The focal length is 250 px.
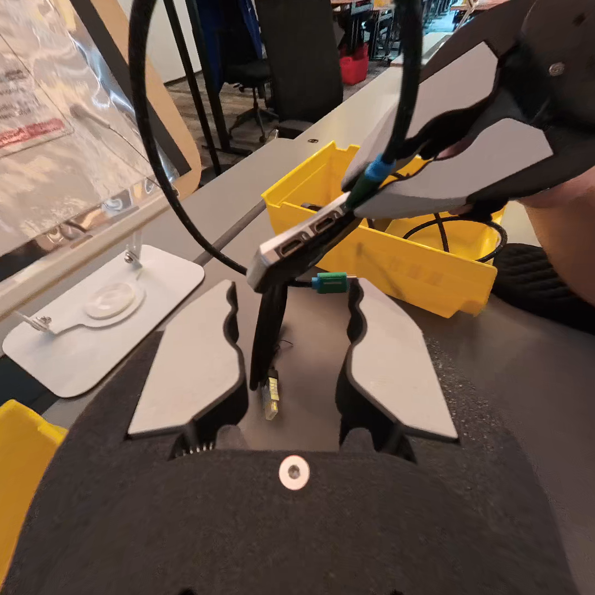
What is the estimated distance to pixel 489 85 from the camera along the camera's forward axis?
12.3cm

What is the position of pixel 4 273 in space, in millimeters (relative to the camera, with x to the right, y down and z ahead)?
(-218, -18, 186)

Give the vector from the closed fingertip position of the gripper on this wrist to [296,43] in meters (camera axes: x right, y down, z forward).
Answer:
(-0.004, -1.110, 0.957)

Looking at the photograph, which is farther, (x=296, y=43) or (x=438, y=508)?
(x=296, y=43)

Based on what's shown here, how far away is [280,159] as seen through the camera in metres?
0.64

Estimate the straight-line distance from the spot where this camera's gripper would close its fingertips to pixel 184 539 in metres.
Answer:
0.12

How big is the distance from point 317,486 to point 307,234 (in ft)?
0.40

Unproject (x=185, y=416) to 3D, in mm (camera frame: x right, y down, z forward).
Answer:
(-28, 30, 62)

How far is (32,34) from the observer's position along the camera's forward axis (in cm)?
18.8

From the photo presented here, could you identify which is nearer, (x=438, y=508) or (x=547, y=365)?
(x=438, y=508)

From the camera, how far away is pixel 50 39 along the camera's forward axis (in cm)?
19.6

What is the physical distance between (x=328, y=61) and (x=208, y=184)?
1.18 metres

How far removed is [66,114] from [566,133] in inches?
13.36

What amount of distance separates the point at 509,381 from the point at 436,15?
285.91 inches

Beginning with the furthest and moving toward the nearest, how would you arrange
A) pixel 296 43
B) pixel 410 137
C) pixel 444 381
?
pixel 296 43
pixel 410 137
pixel 444 381

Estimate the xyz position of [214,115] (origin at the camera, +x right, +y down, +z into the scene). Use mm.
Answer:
(-732, -1600, 2197)

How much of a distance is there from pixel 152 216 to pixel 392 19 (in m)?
6.44

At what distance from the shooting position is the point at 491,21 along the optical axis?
4.85 inches

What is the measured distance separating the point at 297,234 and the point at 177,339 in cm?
8.7

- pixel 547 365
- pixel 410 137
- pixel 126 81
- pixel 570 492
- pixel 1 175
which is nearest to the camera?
pixel 410 137

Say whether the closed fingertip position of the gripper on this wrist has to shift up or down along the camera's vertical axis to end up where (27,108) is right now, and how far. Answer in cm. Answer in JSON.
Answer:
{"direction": "up", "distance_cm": 13.6}

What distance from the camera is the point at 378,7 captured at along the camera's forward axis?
365.1 centimetres

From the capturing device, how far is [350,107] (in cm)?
97.3

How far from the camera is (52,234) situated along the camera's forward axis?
0.672ft

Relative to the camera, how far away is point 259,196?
0.53 metres

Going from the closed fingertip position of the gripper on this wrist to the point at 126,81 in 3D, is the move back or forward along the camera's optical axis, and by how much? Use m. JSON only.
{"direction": "forward", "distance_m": 0.096}

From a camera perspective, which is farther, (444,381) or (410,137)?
(410,137)
